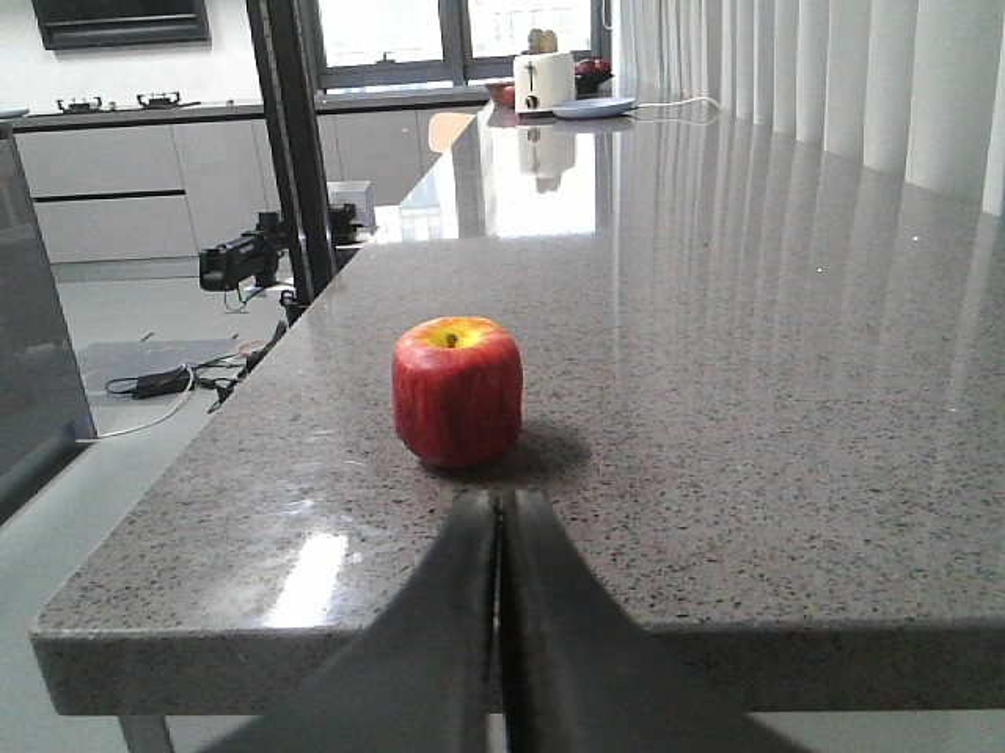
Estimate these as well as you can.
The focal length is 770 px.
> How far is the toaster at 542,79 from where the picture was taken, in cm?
Looks like 214.5cm.
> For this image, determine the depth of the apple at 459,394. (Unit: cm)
Looks like 34.2cm.
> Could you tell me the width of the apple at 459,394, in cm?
About 6.0cm, judging by the image.
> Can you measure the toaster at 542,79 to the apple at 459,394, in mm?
It comes to 1964mm.
